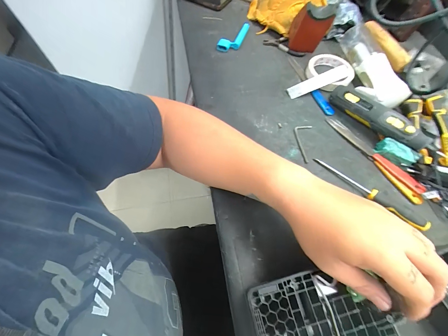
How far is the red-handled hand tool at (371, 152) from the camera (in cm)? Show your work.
Opposite edges: (327, 118), (419, 190)
Actual span across the line of sight ~ 19.9 cm
Apparent span = sqrt((419 - 327)**2 + (190 - 118)**2) = 117 px
Focal length ~ 220 px
Depth = focal length * actual span / apparent span = 220 * 19.9 / 117 = 37.4 cm
